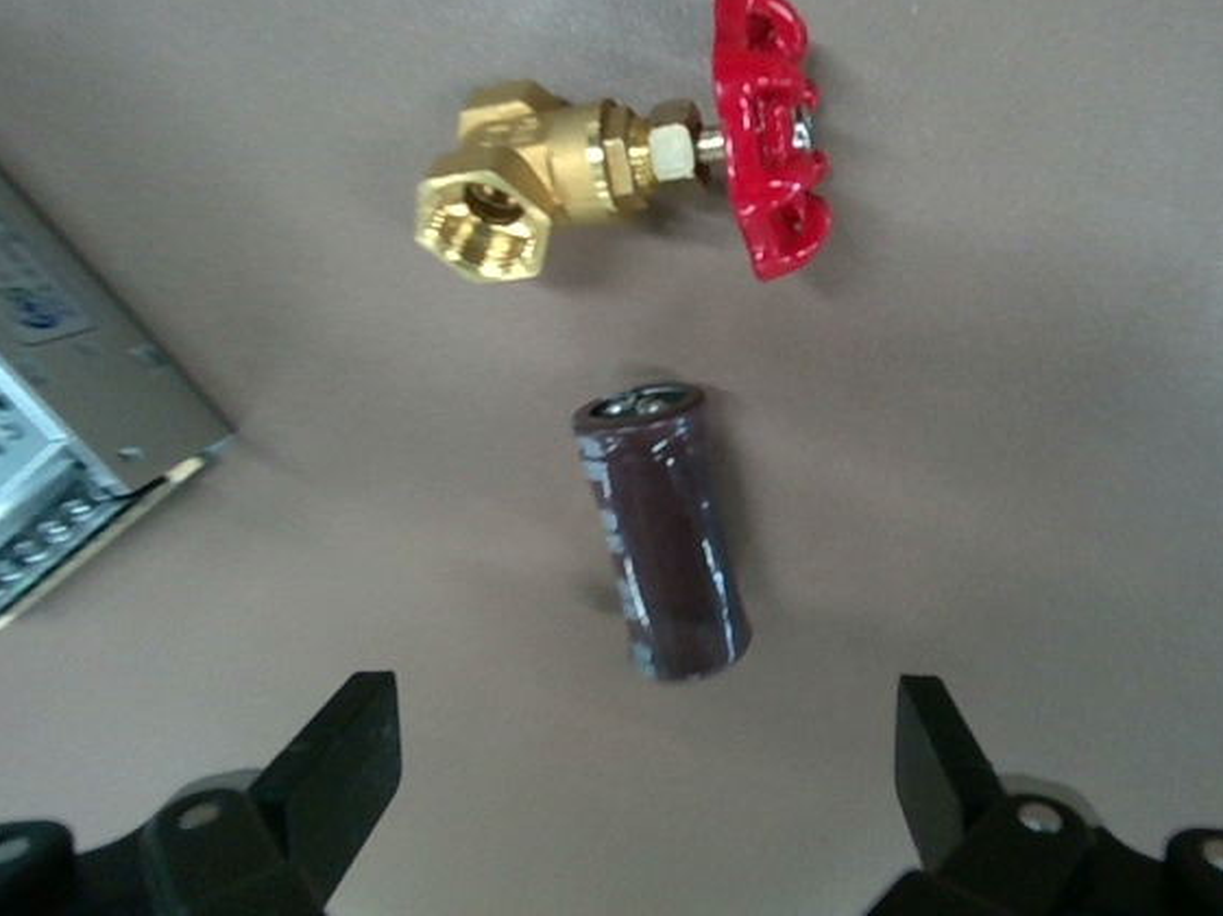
1. the dark cylindrical capacitor broader than 5 cm
(Y/N)
N
2. How long is the dark cylindrical capacitor at its longest point? Use cm. A rough figure will do. Digits only.
7
3. Which has the larger depth value, the red handle or the dark cylindrical capacitor?
dark cylindrical capacitor
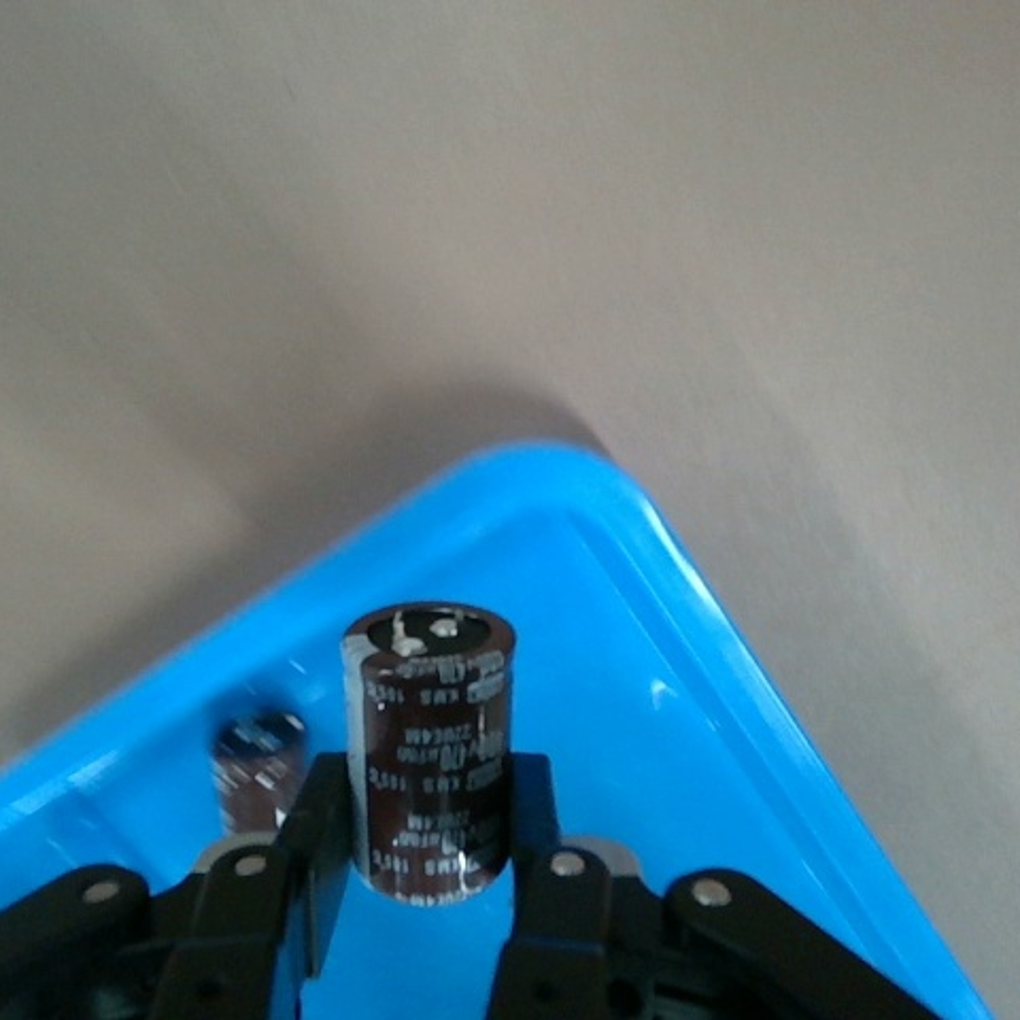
4. How long is the brown cylindrical electrolytic capacitor at (428, 664) at its longest point? Use cm. A rough figure will do. Digits only.
5
5. Which has the larger depth value, the dark brown electrolytic capacitor at (258, 753) or the brown cylindrical electrolytic capacitor at (428, 664)?
dark brown electrolytic capacitor
